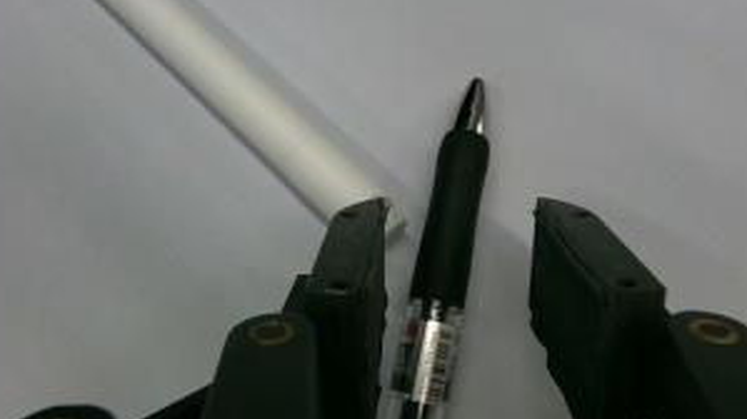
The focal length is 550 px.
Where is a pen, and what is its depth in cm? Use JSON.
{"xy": [420, 385], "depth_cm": 10.2}
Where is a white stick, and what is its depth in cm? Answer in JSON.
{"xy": [321, 173], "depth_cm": 11.6}
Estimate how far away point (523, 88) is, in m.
0.134
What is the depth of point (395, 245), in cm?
12.1
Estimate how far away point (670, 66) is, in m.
0.135
